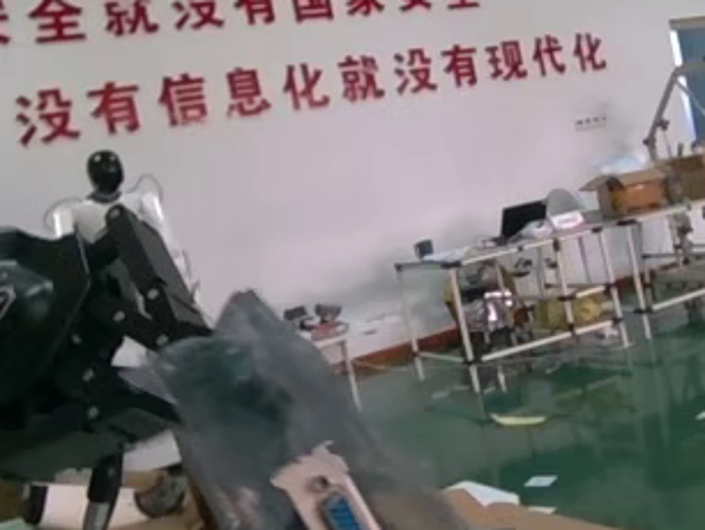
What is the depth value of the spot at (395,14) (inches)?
222.2 inches

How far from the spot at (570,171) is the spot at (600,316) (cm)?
137.9 centimetres

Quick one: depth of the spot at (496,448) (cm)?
378.2 centimetres

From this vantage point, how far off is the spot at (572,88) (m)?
6.081 metres

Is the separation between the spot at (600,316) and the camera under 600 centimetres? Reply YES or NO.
YES

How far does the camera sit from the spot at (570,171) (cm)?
607.0 centimetres

